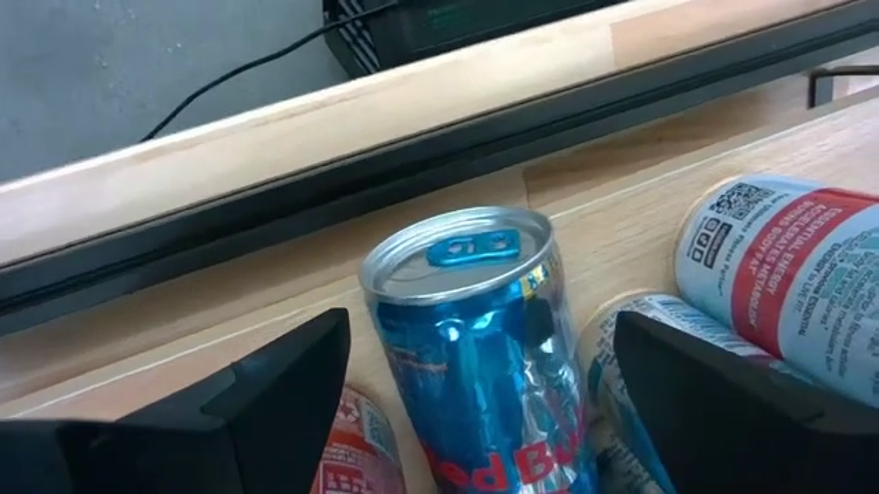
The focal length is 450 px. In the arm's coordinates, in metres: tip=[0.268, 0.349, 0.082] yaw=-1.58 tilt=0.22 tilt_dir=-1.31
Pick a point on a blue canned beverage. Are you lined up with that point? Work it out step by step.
Blue canned beverage: at (462, 279)
Where the gripper would land: (484, 328)
Offset right in the image ≈ -0.006 m
Offset up in the image ≈ 0.015 m
Image right, in the arm's axes = (cos(yaw), sin(yaw)) = (cos(-1.58), sin(-1.58)) = (-0.009, -1.000)
Image up, in the arm's axes = (-sin(yaw), cos(yaw)) = (1.000, -0.009)
Move = offset right × image right + offset up × image up = -0.006 × (-0.009, -1.000) + 0.015 × (1.000, -0.009) = (0.015, 0.006) m
Target = tip + move = (0.268, 0.349) + (0.015, 0.006) = (0.283, 0.355) m
Length of the move = √(0.015² + 0.006²) = 0.016 m
Lined up (within 0.02 m)? 0.016 < 0.02, so yes
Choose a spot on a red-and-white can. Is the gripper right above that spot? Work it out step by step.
Red-and-white can: at (776, 253)
Where the gripper would land: (484, 328)
Offset right in the image ≈ 0.088 m
Offset up in the image ≈ 0.012 m
Image right, in the arm's axes = (cos(yaw), sin(yaw)) = (cos(-1.58), sin(-1.58)) = (-0.009, -1.000)
Image up, in the arm's axes = (-sin(yaw), cos(yaw)) = (1.000, -0.009)
Move = offset right × image right + offset up × image up = 0.088 × (-0.009, -1.000) + 0.012 × (1.000, -0.009) = (0.011, -0.088) m
Target = tip + move = (0.268, 0.349) + (0.011, -0.088) = (0.279, 0.261) m
Length of the move = √(0.011² + (-0.088)²) = 0.089 m
Lined up (within 0.02 m)? 0.089 ≥ 0.02, so no
